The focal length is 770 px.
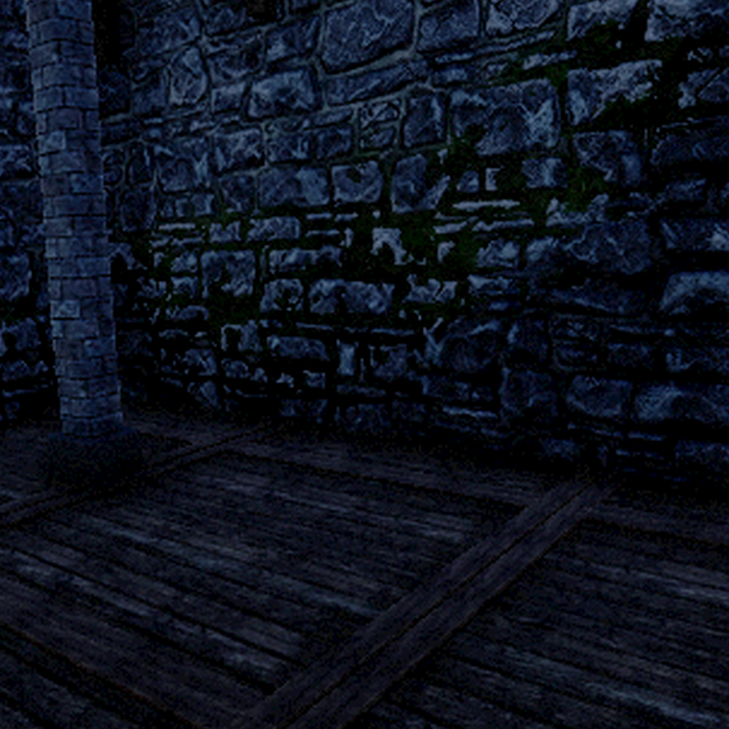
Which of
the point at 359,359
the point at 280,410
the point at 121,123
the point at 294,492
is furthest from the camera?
the point at 121,123

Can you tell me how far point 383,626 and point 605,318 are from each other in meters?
3.36

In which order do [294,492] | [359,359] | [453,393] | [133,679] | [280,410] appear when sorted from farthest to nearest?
[280,410] → [359,359] → [453,393] → [294,492] → [133,679]

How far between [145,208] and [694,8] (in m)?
5.48

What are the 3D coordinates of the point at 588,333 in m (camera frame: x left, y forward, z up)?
(-1.59, 6.16, 0.23)

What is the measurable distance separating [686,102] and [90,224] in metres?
4.20

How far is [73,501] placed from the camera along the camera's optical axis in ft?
17.3

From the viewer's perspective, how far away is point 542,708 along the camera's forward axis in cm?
310

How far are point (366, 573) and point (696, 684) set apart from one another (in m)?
1.60

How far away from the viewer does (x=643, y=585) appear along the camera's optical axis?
4226 mm

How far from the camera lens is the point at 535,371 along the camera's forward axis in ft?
21.0

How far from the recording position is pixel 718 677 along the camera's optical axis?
3408 millimetres

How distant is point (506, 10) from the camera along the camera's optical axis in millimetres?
6186

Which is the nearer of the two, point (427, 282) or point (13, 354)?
point (427, 282)

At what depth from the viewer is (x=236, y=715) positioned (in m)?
2.88

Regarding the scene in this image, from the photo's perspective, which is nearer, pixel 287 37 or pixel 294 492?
pixel 294 492

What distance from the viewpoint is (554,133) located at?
6.14 metres

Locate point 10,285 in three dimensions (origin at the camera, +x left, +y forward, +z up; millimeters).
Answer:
(3889, 7902, 880)

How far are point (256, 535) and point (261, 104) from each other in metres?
4.52

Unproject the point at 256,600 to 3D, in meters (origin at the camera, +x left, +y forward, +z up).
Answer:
(0.57, 3.90, -1.21)

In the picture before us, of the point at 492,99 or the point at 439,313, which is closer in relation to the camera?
the point at 492,99

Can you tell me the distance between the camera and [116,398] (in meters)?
5.83

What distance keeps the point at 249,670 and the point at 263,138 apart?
18.3 ft
